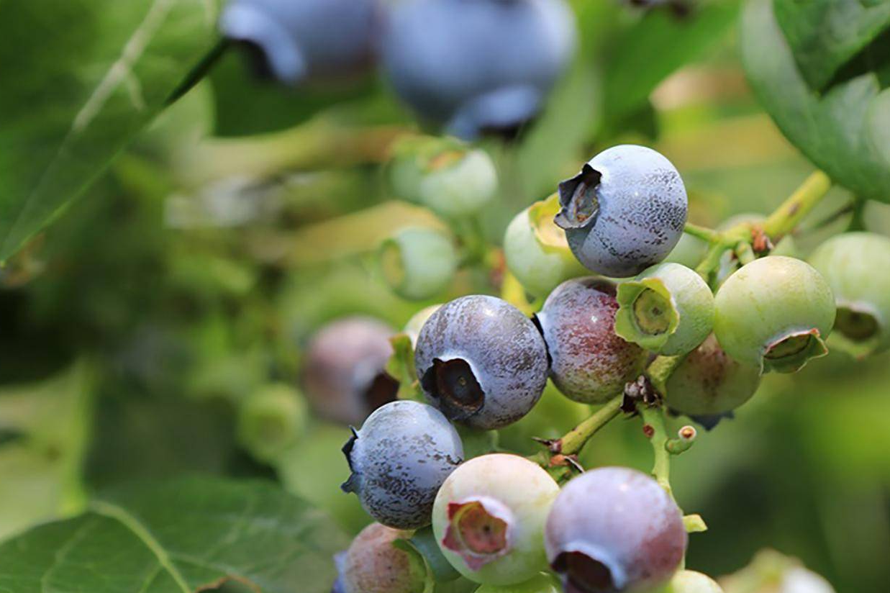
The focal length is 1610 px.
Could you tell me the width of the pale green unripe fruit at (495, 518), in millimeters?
approximately 11 mm
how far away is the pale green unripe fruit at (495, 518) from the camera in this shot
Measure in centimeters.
approximately 13.9 cm
